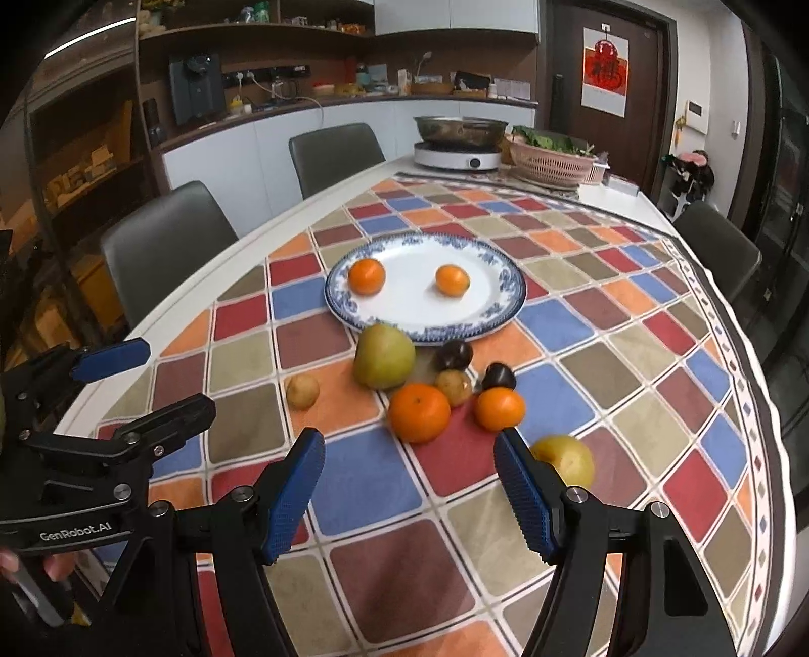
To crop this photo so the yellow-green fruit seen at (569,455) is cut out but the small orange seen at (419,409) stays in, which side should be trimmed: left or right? Right.
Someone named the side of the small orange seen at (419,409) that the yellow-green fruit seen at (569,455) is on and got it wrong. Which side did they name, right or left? Left.
